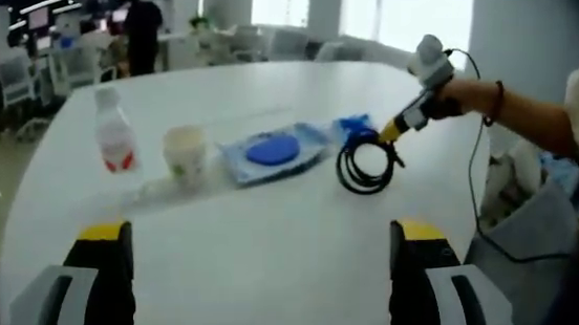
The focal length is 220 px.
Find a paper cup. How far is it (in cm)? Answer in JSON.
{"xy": [187, 156], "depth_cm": 29.0}
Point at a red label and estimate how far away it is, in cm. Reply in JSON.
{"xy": [127, 161], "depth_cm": 25.2}
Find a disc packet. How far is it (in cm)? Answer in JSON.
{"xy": [273, 152], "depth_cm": 40.8}
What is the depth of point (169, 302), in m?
0.17
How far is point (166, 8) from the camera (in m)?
4.70
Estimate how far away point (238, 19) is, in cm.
468.4
